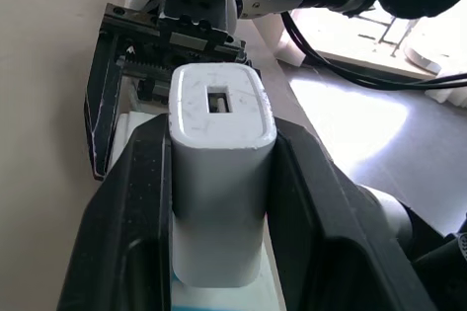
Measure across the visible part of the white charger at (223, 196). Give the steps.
Real span ≈ 5.8 cm
Edges: (223, 63), (223, 287)
Span in pixels = 287 - 63 = 224 px
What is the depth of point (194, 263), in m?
0.096
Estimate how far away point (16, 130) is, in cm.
18.6
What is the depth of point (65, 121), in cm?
20.0
